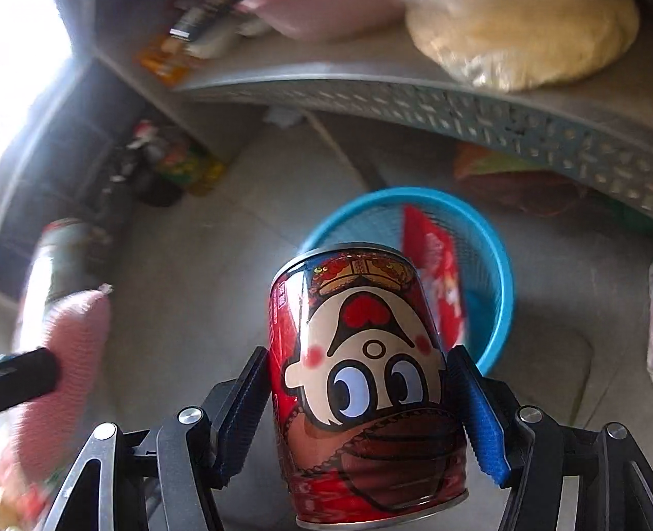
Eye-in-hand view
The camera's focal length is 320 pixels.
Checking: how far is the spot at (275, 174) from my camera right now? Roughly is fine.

approx. 867 millimeters

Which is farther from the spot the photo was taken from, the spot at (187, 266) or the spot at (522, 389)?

the spot at (187, 266)

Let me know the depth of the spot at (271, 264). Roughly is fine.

approx. 733 millimeters

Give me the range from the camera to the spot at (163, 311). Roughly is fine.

approx. 913 millimeters

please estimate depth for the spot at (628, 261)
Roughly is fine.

approx. 338 millimeters

